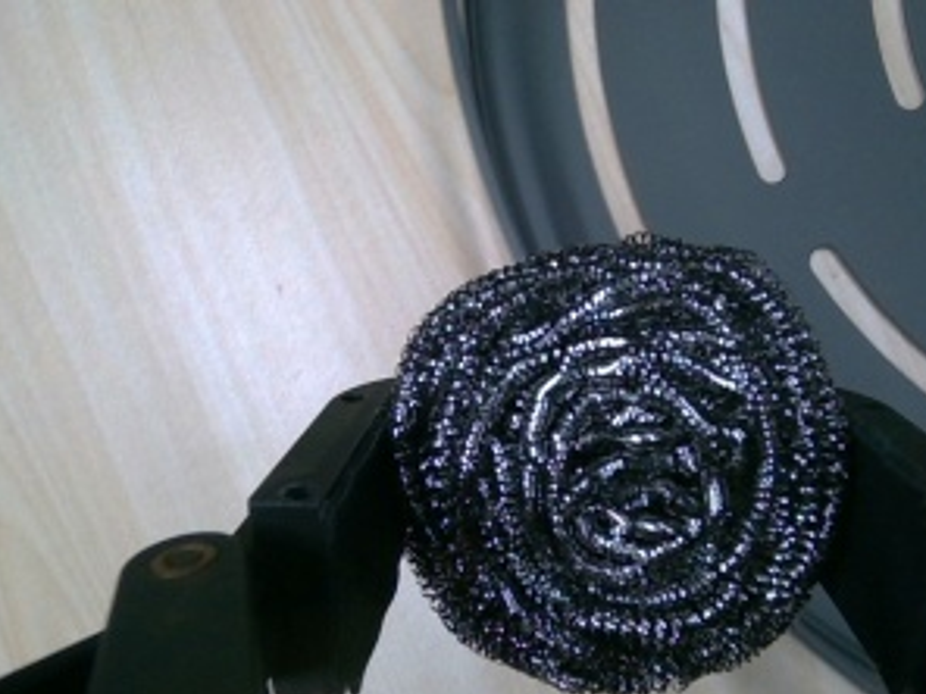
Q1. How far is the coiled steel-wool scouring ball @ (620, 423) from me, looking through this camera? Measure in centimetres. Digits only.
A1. 6.5

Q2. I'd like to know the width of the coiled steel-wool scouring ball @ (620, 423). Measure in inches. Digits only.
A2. 1.8

